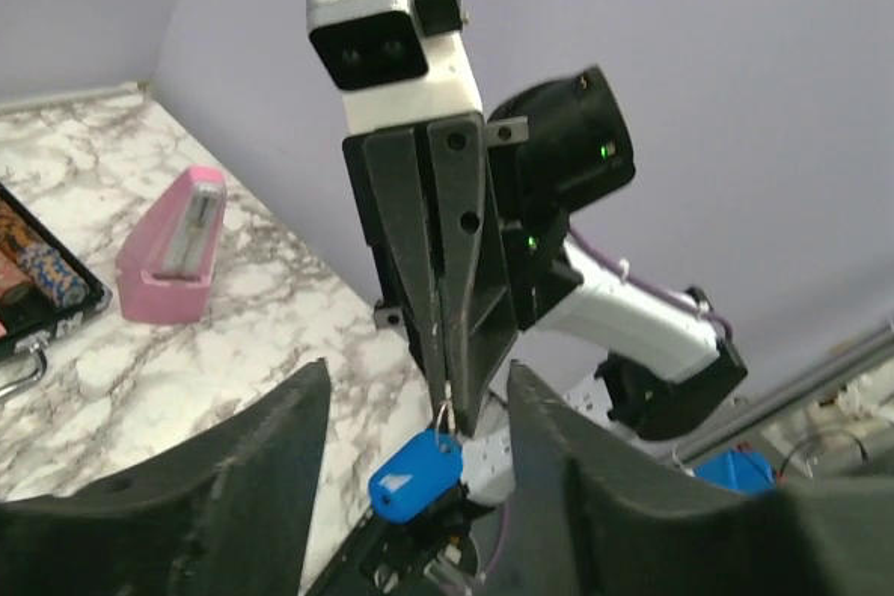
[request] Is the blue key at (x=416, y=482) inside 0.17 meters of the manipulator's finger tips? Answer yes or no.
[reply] Yes
